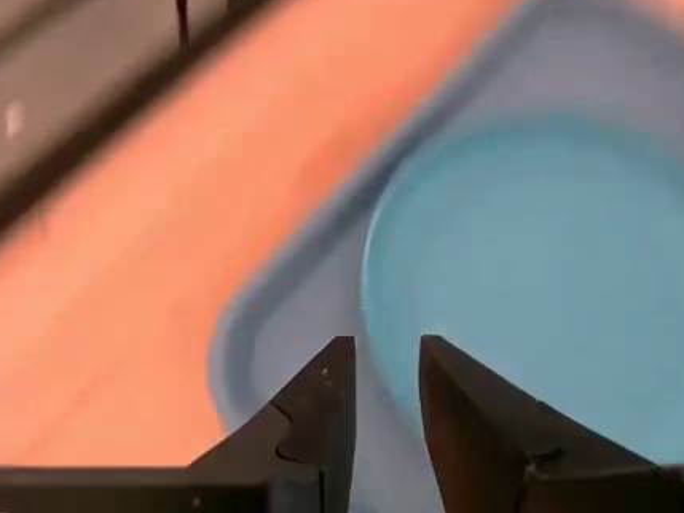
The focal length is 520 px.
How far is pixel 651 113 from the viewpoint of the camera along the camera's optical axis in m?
0.377

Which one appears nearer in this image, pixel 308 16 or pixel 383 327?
pixel 383 327

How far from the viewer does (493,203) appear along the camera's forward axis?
34.6cm

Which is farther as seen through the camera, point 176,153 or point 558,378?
point 176,153

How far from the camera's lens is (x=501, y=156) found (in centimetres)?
35.9

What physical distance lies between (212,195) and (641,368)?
0.291 metres

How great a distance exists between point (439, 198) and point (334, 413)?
29.4 cm

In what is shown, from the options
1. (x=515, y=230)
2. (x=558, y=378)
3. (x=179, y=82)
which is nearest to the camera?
(x=558, y=378)

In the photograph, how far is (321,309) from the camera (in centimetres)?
31.9

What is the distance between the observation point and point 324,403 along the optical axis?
0.071 metres

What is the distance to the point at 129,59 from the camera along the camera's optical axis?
14.97 inches

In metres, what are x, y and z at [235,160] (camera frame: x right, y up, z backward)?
(-0.073, 0.066, -0.358)

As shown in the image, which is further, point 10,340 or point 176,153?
point 176,153

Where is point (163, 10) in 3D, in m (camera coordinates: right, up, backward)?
(-0.137, 0.189, -0.401)

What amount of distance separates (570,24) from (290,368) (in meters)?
0.343

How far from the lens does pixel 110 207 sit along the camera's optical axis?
1.127 feet

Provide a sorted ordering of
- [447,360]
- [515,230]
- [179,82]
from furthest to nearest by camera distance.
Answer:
[179,82] → [515,230] → [447,360]

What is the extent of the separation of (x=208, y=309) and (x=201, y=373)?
39mm

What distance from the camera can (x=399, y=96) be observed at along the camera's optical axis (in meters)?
0.381

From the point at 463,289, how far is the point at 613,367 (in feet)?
0.327

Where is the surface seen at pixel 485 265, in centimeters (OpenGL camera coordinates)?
(9.2, -0.6, -32.9)

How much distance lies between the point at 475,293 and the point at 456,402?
249 millimetres

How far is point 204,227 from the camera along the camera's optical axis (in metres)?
0.339
